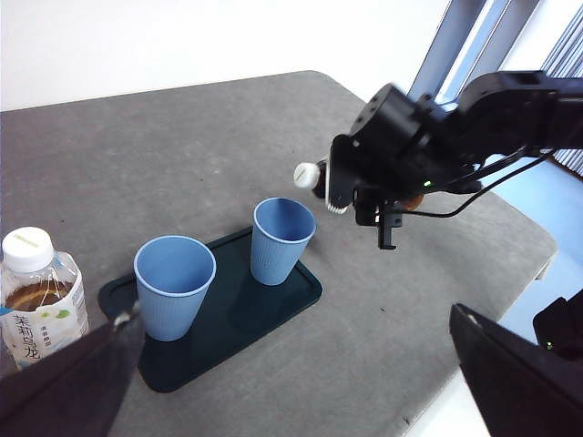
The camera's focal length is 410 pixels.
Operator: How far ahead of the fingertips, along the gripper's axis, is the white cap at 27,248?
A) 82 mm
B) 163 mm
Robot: B
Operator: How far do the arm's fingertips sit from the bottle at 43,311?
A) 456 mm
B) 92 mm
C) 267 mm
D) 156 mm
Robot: C
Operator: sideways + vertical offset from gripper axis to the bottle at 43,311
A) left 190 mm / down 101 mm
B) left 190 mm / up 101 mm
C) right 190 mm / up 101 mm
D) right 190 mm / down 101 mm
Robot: A
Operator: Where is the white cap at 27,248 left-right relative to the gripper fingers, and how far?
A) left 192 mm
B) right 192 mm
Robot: A
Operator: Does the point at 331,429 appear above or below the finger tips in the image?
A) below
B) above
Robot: A
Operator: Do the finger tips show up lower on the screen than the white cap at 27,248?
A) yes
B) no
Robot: A
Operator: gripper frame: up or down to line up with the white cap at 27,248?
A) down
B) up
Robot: A
